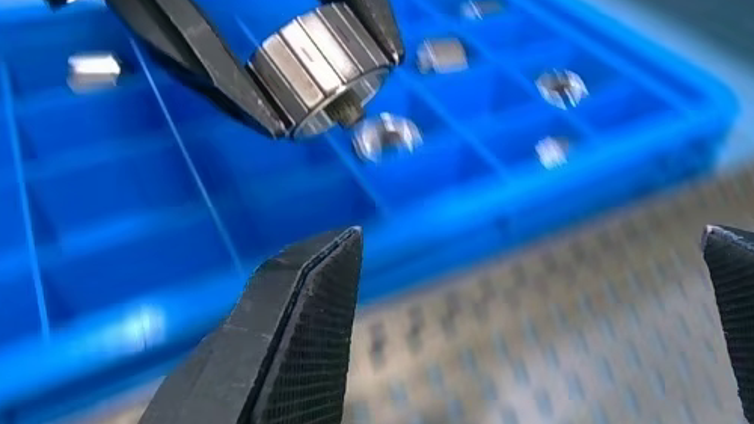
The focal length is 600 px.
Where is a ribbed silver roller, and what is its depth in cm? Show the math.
Location: (318, 65)
Endpoints: (291, 23), (356, 121)
Size in the image = √((356 − 291)² + (121 − 23)²) = 118 px
True size ≈ 3.1 cm
Distance from the camera = focal length × true size / size in the image = 600 × 3.1 / 118 = 15.8 cm
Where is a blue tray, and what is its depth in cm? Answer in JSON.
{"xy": [137, 204], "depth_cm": 24.4}
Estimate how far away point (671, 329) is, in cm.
24.1
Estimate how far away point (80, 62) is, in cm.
28.8
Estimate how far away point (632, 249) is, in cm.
26.8
